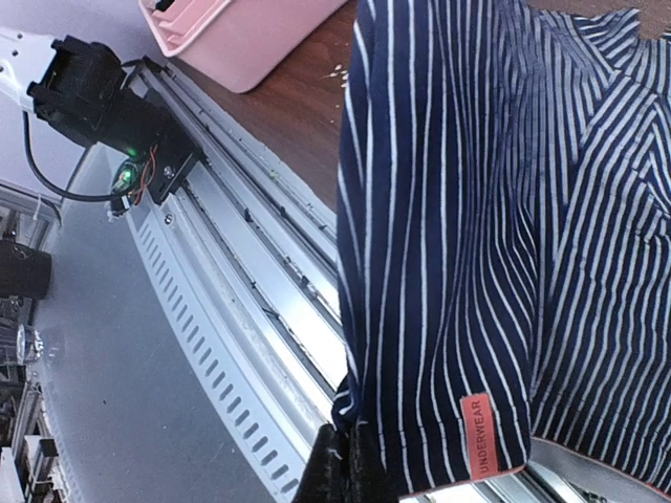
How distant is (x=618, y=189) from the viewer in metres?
0.135

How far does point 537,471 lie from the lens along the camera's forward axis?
0.133m

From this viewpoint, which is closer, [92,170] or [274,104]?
[274,104]

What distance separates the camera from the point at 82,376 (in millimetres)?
335

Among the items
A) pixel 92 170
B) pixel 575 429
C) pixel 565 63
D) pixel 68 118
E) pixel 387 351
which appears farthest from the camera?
pixel 92 170

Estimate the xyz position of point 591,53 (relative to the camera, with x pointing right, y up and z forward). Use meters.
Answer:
(0.145, 0.113, 0.148)

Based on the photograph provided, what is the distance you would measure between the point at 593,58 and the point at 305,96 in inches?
8.08

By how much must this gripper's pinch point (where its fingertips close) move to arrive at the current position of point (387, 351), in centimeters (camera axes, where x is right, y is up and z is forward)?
(1.2, 2.5, 0.7)

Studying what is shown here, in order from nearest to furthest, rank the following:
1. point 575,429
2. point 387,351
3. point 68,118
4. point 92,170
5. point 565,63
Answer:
1. point 387,351
2. point 575,429
3. point 565,63
4. point 68,118
5. point 92,170

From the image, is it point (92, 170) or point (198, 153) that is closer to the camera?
point (198, 153)

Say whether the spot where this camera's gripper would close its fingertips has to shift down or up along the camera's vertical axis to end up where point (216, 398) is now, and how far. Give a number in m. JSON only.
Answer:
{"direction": "down", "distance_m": 0.051}

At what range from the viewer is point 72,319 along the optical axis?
37.2 cm

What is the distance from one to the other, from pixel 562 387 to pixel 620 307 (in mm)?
45

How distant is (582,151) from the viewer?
14.7 centimetres

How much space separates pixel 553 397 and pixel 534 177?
0.106 m

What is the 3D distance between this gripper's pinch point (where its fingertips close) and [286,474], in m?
0.134

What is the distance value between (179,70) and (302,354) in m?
0.385

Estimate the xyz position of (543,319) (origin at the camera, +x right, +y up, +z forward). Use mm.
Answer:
(92, -32, 142)

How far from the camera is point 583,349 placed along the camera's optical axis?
0.426ft

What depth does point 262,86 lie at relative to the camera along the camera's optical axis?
0.944 ft

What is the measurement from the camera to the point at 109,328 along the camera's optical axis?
0.315m

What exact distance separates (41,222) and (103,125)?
0.443 metres

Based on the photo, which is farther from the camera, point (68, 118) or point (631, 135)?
point (68, 118)

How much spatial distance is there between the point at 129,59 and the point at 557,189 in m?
0.591

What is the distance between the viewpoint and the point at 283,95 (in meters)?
0.271

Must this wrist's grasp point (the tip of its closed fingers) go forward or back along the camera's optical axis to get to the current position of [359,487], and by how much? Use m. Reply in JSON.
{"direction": "back", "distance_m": 0.030}

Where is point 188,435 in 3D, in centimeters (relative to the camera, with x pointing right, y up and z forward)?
(-11.8, -14.4, 23.3)
